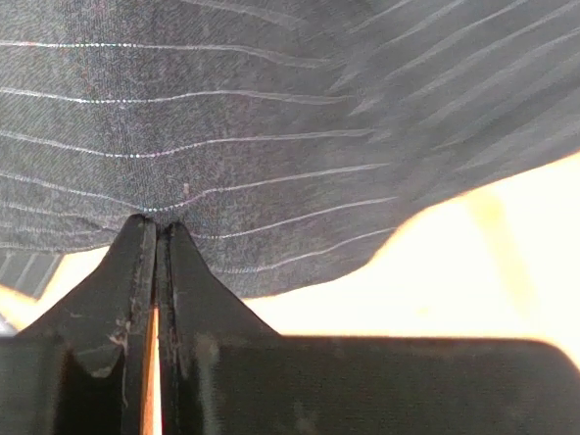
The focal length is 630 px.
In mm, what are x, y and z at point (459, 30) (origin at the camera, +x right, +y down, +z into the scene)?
(65, -74, 261)

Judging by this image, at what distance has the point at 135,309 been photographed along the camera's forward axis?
0.301 feet

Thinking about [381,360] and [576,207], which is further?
[576,207]

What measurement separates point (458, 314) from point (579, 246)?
2.73 inches

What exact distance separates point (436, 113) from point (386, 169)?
3.2cm

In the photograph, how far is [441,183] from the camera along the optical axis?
1.023 ft

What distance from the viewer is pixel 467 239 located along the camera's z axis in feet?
1.12

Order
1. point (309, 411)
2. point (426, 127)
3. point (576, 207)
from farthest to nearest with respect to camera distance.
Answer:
point (576, 207) → point (426, 127) → point (309, 411)

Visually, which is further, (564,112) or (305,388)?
(564,112)

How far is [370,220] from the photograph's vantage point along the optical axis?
1.003ft

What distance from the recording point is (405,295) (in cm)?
36.2

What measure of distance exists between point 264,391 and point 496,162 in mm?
291

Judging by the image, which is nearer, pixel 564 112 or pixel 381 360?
pixel 381 360

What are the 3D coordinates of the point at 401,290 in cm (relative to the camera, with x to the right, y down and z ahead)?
(5.7, 3.8, 36.0)

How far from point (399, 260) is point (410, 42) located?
0.410 ft

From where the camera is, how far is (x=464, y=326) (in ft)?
1.24

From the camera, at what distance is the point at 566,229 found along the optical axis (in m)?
0.34

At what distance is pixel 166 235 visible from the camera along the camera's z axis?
13.3cm

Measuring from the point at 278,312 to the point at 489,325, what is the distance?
0.12 meters

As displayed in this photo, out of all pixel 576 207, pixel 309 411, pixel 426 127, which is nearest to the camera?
pixel 309 411

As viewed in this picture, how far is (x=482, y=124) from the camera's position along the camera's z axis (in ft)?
0.96

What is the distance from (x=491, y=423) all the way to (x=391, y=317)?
0.34m

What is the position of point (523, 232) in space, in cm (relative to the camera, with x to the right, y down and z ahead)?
(11.2, 0.6, 34.1)
